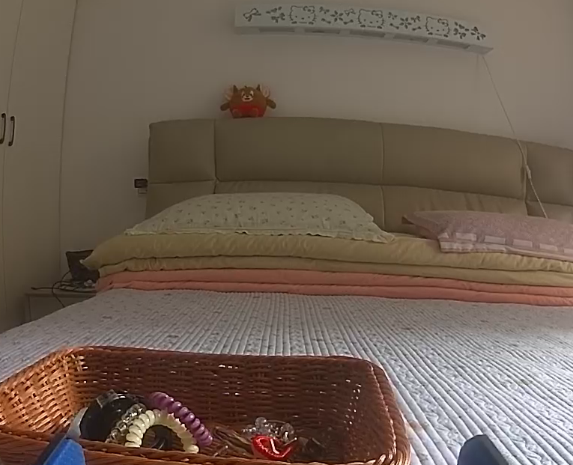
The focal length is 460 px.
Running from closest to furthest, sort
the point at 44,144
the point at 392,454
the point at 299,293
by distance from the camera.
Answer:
the point at 392,454
the point at 299,293
the point at 44,144

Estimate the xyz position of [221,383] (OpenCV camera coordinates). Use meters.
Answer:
(-0.056, 0.127, 0.377)

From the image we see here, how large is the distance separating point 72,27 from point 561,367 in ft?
8.020

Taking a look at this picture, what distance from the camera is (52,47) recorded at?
1.875m

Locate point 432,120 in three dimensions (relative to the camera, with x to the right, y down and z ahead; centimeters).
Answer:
(65.0, -52.4, 198.0)

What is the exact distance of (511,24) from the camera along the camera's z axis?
1968mm

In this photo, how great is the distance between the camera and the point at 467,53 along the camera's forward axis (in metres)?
1.973

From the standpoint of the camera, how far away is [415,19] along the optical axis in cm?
191.5

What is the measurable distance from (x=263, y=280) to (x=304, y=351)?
589 millimetres

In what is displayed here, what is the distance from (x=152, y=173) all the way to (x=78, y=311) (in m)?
1.091

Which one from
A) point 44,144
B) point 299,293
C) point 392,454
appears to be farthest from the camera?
point 44,144

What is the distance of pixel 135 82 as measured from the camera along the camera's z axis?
2.037 m

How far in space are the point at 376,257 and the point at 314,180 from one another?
0.656m

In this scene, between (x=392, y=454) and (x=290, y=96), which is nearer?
(x=392, y=454)

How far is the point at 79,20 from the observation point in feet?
6.711

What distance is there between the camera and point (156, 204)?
187.2cm

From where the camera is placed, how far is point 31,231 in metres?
1.800

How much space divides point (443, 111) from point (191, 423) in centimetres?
199.2

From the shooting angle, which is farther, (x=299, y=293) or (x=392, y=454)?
(x=299, y=293)

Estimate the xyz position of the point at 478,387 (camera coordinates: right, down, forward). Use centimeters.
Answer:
(23.1, 17.6, 49.5)

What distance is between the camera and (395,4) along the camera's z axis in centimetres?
198.8

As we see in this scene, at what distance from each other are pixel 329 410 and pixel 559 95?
7.369 ft

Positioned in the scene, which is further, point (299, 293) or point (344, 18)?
point (344, 18)
